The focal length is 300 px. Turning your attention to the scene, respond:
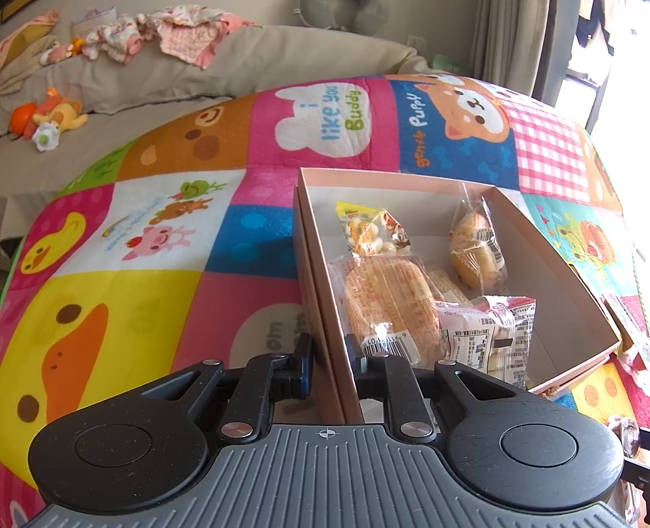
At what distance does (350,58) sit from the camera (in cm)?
82.0

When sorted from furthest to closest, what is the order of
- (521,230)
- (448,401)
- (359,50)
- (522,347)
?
(359,50)
(521,230)
(522,347)
(448,401)

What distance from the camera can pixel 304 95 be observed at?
379 millimetres

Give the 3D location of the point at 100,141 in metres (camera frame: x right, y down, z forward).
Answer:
(-0.618, -0.349, 0.612)

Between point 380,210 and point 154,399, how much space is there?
208mm

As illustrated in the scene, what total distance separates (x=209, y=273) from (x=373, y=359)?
0.536 ft

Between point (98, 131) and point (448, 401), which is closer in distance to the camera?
point (448, 401)

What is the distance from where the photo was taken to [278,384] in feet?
0.291

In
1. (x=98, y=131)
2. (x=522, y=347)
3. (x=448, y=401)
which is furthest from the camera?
(x=98, y=131)

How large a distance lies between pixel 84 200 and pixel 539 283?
1.829 feet

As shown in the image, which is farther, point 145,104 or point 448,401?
point 145,104

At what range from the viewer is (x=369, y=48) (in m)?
0.805

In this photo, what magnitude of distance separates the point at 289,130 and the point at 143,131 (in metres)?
0.564

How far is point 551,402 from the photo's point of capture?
5.9 cm

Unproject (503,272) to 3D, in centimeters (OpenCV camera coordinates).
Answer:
(13.3, 0.3, 19.9)

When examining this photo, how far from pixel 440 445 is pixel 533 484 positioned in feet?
0.079

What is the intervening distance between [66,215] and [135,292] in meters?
0.293

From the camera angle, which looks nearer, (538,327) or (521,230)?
(538,327)

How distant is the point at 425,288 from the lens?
0.181 m

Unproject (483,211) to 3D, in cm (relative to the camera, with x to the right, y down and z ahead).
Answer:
(13.5, -4.9, 23.2)

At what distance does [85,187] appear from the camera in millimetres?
345

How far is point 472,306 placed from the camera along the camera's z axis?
15.2 centimetres

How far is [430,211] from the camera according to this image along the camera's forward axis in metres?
0.260
